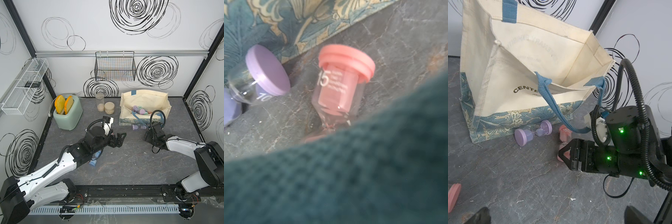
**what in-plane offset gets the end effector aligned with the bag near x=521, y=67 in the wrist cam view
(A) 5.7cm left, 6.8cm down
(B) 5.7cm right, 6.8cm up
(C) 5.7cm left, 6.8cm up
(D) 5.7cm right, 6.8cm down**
C

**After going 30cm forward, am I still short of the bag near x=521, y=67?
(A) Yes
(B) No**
B

